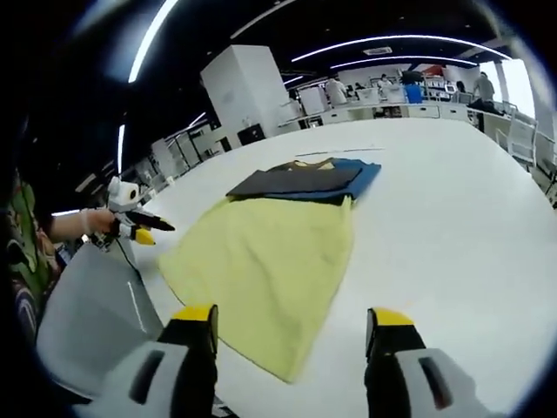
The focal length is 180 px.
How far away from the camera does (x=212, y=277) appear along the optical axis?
22.8 cm

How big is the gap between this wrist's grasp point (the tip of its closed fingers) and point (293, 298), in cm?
4.2

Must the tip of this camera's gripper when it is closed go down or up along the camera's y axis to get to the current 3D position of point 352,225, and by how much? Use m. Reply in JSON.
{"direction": "up", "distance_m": 0.051}

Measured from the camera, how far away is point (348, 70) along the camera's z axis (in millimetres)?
4344

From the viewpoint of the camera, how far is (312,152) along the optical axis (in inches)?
22.18

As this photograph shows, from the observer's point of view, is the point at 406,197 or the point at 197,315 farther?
the point at 406,197

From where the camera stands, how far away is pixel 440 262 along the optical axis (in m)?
0.132

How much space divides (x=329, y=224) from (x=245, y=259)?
0.120 metres

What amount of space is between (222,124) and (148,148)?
138.09 inches

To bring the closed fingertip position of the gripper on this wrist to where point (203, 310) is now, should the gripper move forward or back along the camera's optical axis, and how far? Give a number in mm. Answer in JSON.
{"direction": "back", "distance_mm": 37}

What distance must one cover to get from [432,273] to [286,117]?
9.241 feet

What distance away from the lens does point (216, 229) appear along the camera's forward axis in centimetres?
33.8

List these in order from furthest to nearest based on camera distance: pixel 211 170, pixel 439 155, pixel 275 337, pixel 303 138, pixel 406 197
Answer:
1. pixel 211 170
2. pixel 303 138
3. pixel 439 155
4. pixel 406 197
5. pixel 275 337

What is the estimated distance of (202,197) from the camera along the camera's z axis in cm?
58.2

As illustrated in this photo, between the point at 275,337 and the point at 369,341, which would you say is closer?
the point at 369,341

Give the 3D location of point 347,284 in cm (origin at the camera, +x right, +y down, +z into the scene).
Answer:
(5.5, 5.9, 16.0)

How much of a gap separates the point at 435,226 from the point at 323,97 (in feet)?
8.519

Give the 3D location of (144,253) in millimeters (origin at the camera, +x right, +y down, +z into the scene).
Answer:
(-398, 89, 385)

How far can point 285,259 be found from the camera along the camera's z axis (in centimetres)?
21.1

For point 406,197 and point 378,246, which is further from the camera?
point 406,197

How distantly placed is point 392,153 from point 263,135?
8.710 feet

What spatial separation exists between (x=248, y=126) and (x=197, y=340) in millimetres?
3100

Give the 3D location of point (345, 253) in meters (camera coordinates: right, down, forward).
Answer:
(0.060, 0.034, 0.188)

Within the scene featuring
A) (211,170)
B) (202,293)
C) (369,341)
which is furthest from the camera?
(211,170)

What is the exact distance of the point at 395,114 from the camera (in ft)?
11.175

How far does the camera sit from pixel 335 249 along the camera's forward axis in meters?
0.198

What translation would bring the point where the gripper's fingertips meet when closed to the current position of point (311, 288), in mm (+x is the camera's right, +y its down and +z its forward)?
(9, 9, 39)
